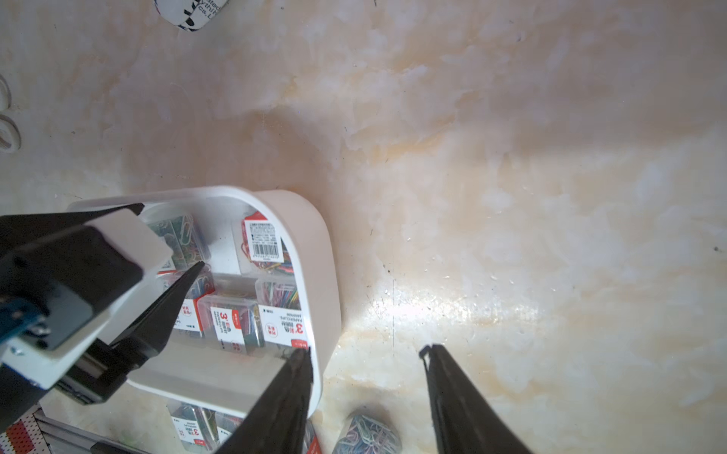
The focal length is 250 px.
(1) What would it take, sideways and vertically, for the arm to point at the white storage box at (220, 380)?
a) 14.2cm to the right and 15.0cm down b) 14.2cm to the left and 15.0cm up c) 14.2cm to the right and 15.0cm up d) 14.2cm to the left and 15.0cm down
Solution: d
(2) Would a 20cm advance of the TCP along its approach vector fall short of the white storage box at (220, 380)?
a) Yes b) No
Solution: b
